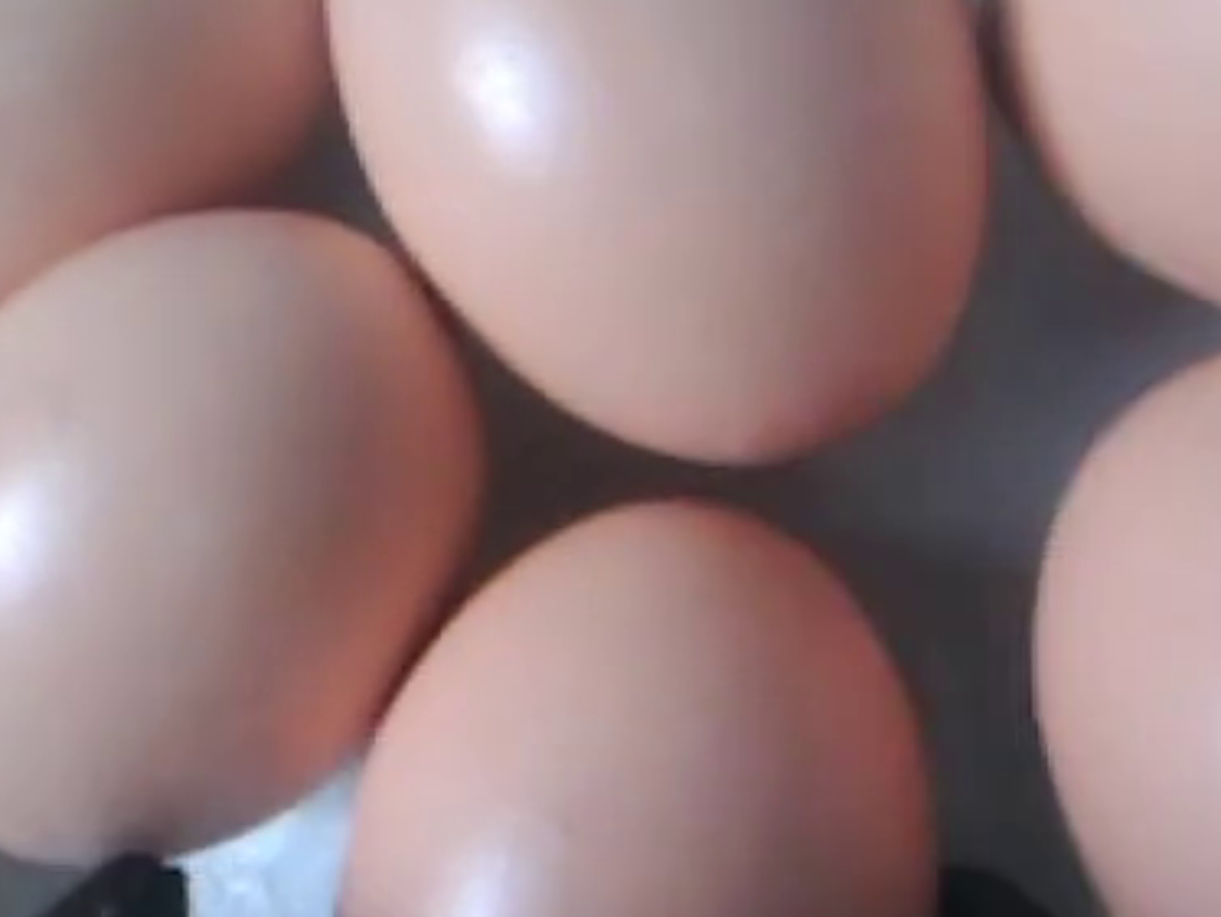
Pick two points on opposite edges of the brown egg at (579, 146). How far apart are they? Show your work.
True size: about 4.1 cm
Opposite edges: (360, 146), (981, 146)
Apparent size = 981 - 360 = 621 px
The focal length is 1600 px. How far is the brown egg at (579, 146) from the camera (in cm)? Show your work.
Distance = focal length * true size / apparent size = 1600 * 4.1 / 621 = 10.6 cm
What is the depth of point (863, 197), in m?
0.100
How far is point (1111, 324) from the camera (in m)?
0.127
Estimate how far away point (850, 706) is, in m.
0.100
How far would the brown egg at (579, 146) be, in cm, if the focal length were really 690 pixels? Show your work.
Distance = focal length * true size / apparent size = 690 * 4.1 / 621 = 4.6 cm
